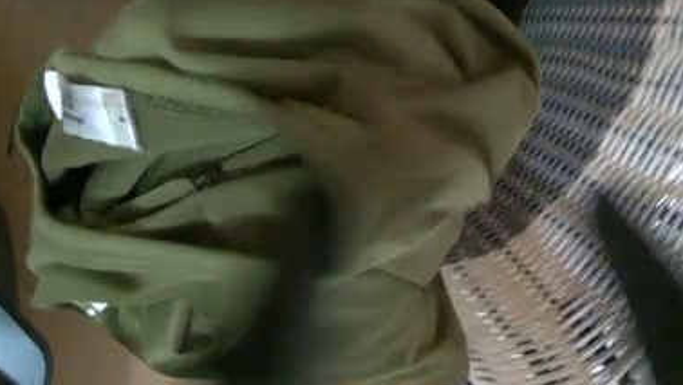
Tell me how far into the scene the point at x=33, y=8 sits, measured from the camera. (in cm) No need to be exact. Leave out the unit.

54

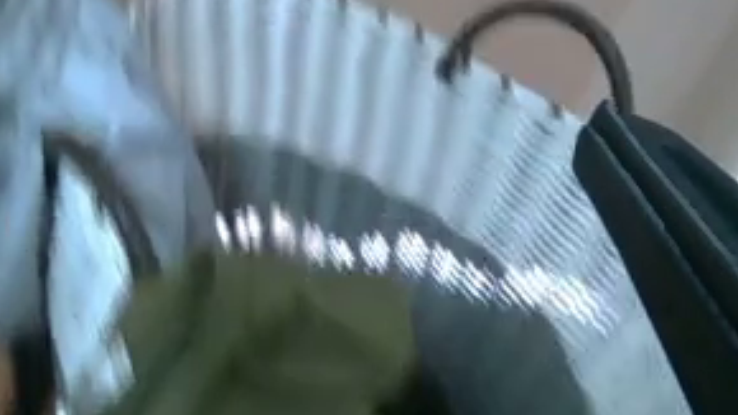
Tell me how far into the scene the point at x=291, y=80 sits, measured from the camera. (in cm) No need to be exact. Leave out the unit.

66

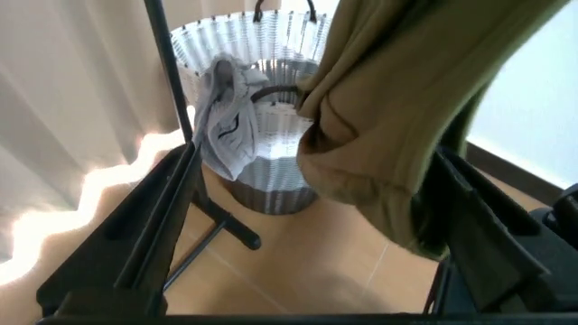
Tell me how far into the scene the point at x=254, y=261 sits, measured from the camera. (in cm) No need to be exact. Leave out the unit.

80

